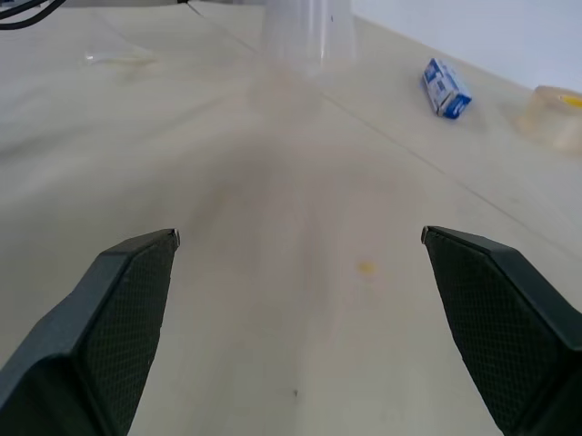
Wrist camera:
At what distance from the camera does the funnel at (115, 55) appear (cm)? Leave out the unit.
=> 47.9
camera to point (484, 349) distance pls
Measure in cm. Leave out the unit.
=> 7.3
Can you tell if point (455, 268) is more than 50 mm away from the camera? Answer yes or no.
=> yes
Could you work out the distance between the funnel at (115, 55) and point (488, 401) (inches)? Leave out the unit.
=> 21.7
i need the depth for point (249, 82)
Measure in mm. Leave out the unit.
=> 476
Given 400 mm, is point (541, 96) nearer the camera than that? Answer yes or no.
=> no
